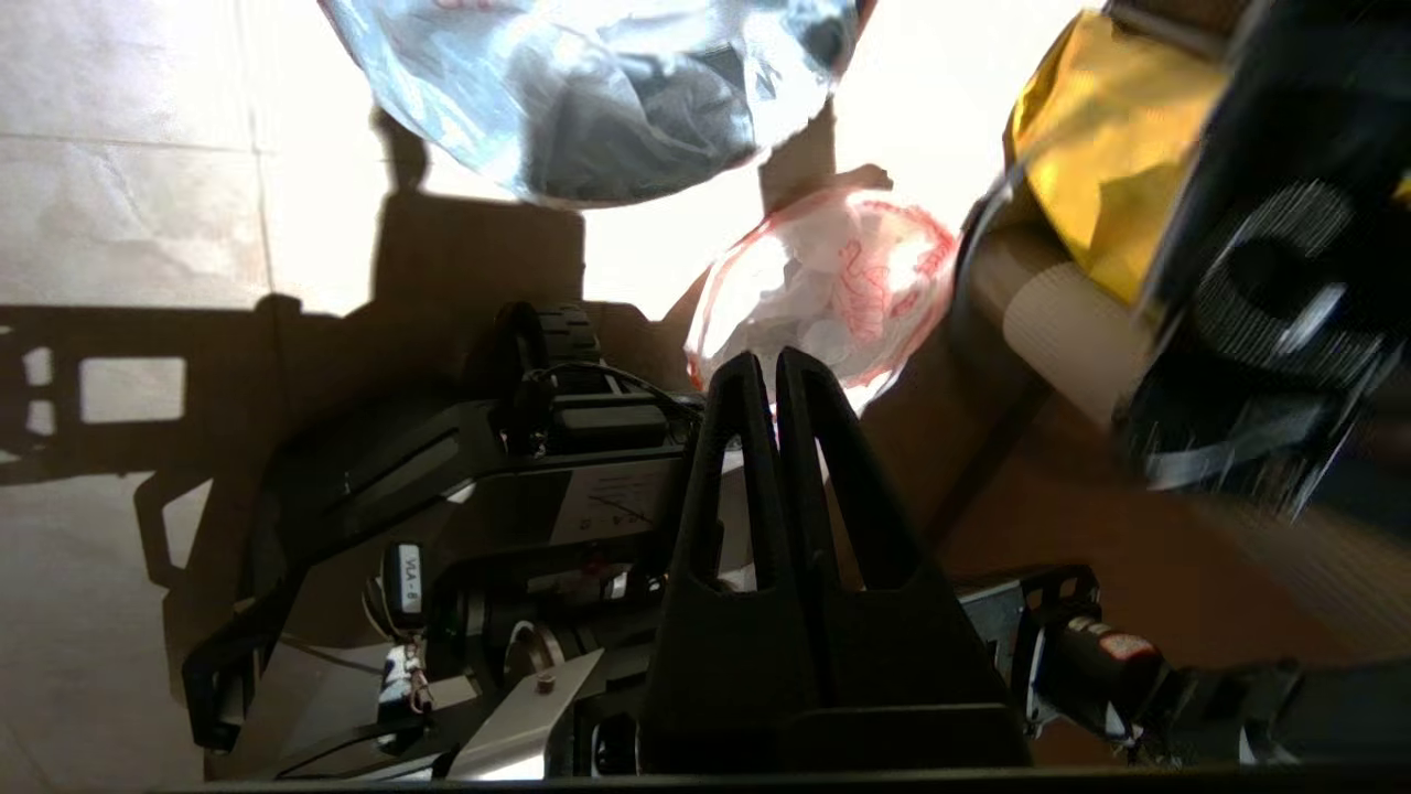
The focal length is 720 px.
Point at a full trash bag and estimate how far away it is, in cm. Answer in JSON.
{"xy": [838, 287], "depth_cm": 80.6}
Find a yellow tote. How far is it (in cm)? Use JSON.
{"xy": [1102, 142], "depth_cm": 79.6}
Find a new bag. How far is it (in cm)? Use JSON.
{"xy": [496, 76], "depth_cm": 32.7}
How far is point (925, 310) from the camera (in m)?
0.692
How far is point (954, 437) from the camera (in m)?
1.190
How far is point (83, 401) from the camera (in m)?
0.595
